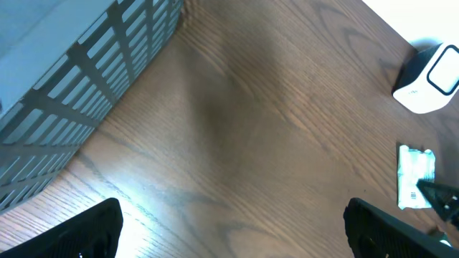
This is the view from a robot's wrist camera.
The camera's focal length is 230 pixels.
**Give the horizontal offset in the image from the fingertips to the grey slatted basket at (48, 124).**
Roughly 143 mm left.

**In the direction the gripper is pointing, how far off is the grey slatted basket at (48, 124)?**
About 93 mm, forward only.

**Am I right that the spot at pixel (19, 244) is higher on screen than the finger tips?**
No.

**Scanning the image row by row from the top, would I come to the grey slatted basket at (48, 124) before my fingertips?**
Yes.

